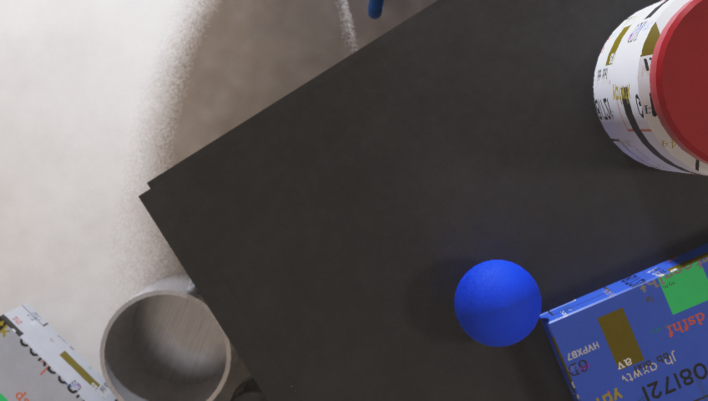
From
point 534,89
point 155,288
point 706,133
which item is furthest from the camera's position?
point 155,288

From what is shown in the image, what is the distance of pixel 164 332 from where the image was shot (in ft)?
3.033

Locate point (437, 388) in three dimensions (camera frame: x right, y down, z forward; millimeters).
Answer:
(43, 96, 642)

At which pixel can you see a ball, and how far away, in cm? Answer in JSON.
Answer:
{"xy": [498, 303], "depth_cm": 59.6}

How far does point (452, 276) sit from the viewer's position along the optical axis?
63.8 centimetres

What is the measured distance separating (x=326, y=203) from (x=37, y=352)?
319 mm

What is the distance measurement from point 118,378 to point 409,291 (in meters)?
0.289

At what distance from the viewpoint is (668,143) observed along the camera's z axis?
52.8cm

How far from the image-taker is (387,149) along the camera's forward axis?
0.635 metres

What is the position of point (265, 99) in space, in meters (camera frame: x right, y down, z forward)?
(-0.065, -0.074, 0.919)

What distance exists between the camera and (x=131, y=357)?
905 millimetres

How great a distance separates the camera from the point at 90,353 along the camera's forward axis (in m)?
0.929

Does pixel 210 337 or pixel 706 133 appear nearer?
pixel 706 133

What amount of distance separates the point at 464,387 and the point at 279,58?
0.358 metres

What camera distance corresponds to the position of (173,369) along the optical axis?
92.6 cm

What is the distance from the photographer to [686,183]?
635 millimetres

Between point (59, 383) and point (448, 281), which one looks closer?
point (448, 281)

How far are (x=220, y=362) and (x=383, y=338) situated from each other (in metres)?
0.311
